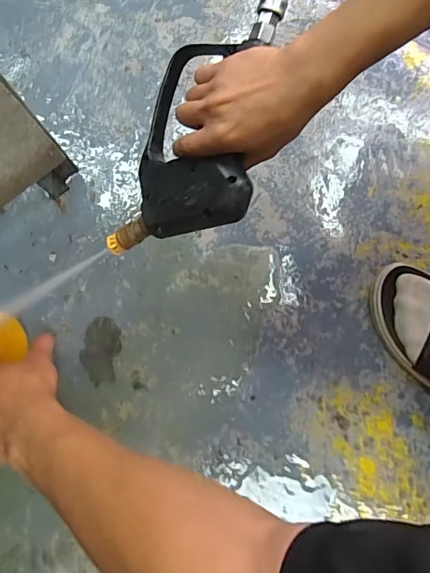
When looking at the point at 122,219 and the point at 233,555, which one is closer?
the point at 233,555

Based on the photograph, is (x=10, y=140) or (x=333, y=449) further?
(x=333, y=449)

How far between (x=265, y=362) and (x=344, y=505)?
149 mm

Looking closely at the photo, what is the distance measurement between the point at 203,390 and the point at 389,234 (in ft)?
1.031

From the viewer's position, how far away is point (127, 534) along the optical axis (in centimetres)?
33.0

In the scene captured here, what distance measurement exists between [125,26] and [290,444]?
634 millimetres

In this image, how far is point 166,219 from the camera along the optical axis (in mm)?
397

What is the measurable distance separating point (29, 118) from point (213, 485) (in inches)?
13.40

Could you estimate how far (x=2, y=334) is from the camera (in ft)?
1.753

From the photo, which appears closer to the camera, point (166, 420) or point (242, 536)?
point (242, 536)

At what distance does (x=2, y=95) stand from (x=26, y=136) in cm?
7.7

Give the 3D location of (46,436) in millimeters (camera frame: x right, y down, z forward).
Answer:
(-140, 107, 407)

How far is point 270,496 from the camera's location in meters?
0.546

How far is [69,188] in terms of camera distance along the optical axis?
579 millimetres

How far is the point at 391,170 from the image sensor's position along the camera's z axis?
0.614 metres

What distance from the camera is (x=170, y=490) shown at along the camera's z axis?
0.340 metres

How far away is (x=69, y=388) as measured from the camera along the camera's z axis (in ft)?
1.805

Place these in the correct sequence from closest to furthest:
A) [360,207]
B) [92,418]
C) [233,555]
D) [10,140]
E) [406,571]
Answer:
[406,571] < [233,555] < [10,140] < [92,418] < [360,207]

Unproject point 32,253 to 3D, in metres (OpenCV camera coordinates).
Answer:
(-0.239, -0.053, 0.566)

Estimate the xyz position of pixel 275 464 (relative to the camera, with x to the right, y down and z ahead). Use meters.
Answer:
(0.062, 0.169, 0.559)

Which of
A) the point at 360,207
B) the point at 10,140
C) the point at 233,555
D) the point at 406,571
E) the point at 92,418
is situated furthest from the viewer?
the point at 360,207

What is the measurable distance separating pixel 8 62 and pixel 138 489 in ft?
1.961

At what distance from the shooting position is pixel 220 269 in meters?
0.588
